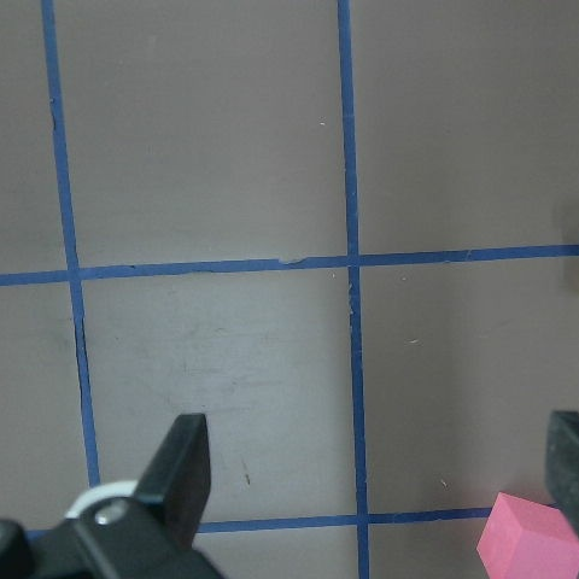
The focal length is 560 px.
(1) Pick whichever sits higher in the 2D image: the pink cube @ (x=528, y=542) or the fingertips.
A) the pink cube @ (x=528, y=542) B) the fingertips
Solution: B
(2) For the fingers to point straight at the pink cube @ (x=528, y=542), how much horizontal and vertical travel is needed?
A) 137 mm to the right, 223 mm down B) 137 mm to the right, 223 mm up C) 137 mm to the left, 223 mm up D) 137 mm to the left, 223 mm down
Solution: A
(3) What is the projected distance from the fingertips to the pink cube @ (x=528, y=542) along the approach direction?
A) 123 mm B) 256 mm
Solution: B
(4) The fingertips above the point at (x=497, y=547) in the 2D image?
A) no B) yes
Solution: B
